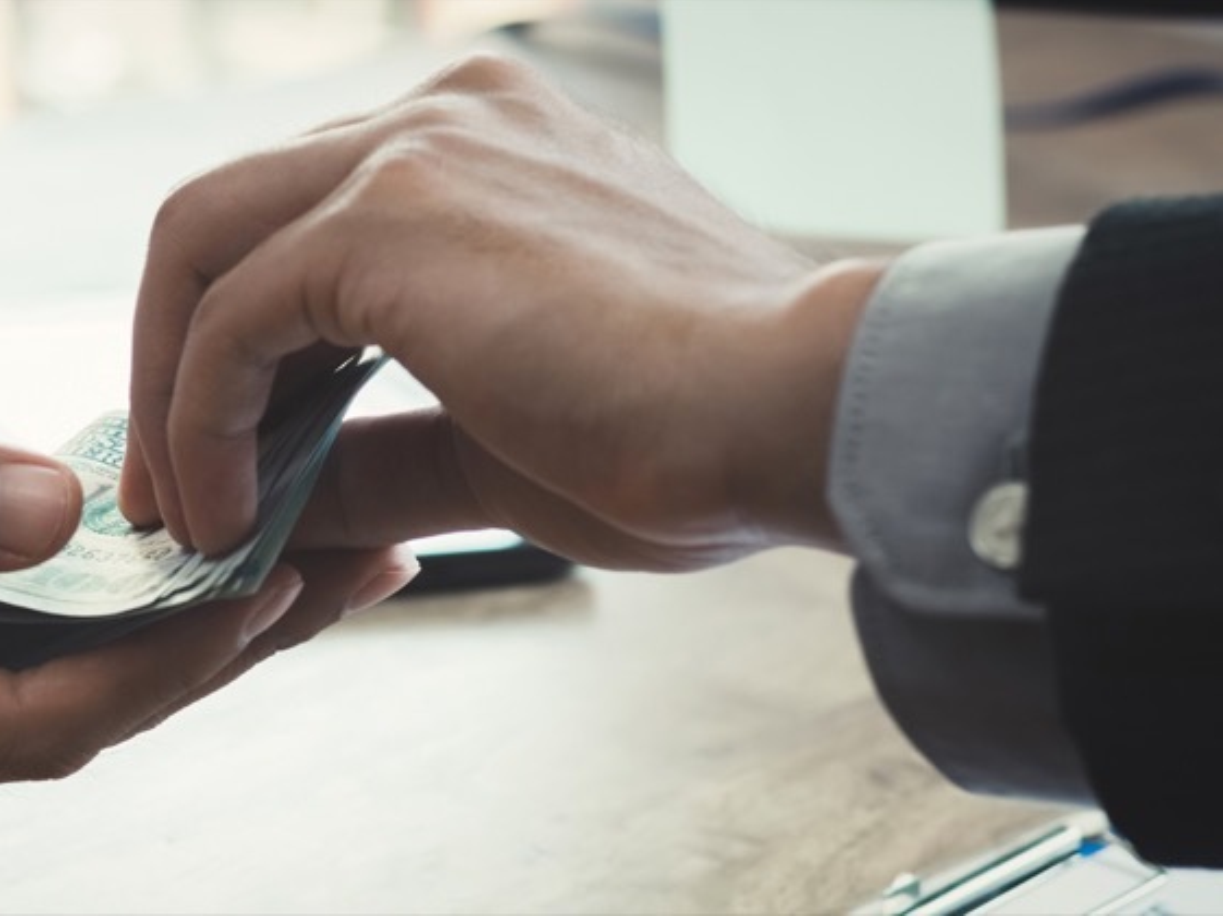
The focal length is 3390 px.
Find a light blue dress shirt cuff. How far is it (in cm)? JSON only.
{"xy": [934, 491], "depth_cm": 50.7}
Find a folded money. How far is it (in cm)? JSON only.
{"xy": [120, 550], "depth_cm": 60.6}
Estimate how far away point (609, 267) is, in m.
0.540
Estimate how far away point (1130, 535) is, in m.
0.489
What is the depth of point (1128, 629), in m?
0.491
